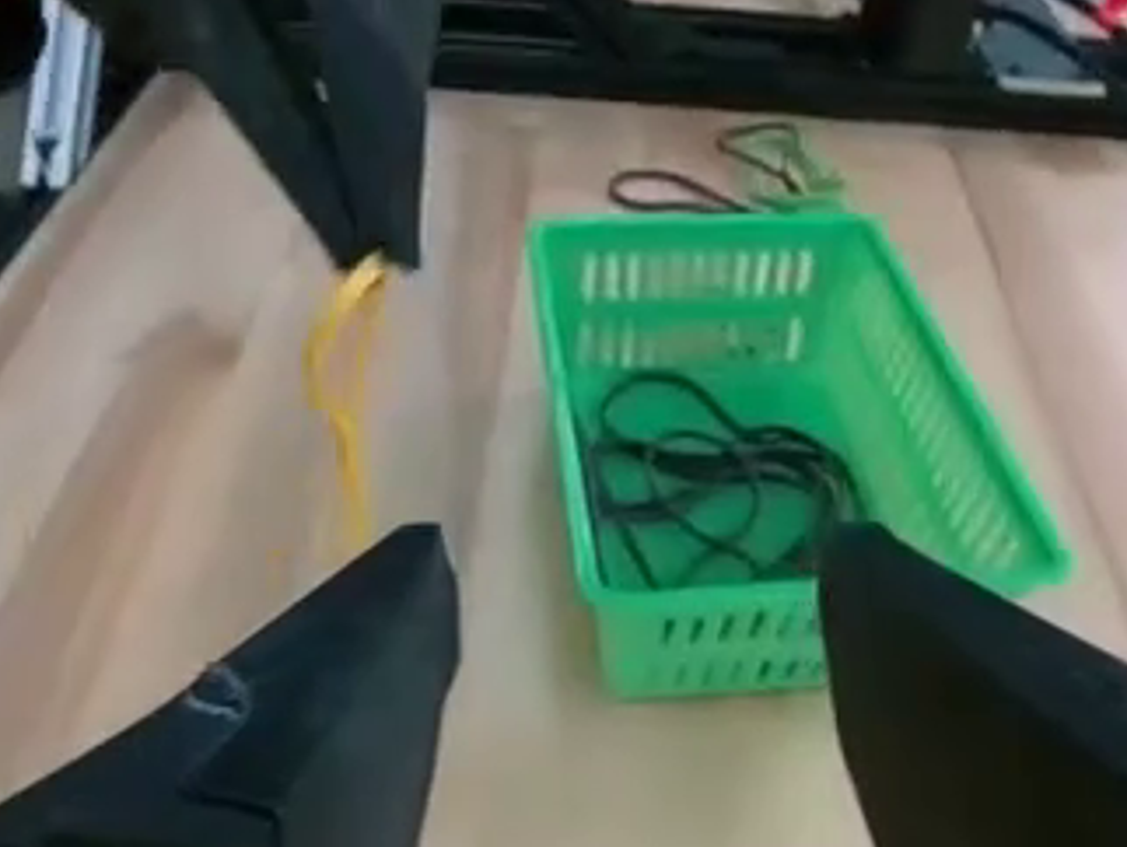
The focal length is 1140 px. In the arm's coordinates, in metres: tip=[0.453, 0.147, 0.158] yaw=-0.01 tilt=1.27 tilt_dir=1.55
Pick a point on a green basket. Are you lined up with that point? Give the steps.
Green basket: pixel (768, 306)
Going straight down, the gripper lands: below the picture
Error right in the picture: about 0.066 m
Error up in the picture: about 0.239 m
Picture right, in the arm's axes = (cos(yaw), sin(yaw)) = (cos(-0.01), sin(-0.01)) = (1.000, -0.010)
Picture up, in the arm's axes = (-sin(yaw), cos(yaw)) = (0.010, 1.000)
Move = error right * picture right + error up * picture up = 0.066 * (1.000, -0.010) + 0.239 * (0.010, 1.000) = (0.068, 0.238) m
New position = tip + move = (0.453, 0.147) + (0.068, 0.238) = (0.521, 0.385) m
Length of the move = sqrt(0.068^2 + 0.238^2) = 0.248 m
Lined up (within 0.02 m)? 0.248 >= 0.02, so no
